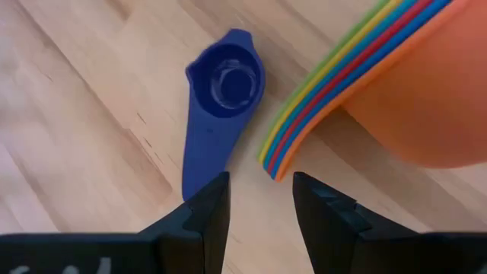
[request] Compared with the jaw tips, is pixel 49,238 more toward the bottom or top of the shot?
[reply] bottom
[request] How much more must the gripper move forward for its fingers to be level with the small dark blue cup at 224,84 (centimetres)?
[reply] about 9.0 centimetres
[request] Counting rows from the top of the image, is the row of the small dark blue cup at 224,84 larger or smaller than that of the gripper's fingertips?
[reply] smaller
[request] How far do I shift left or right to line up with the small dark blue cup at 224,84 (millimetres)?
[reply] left 24 millimetres
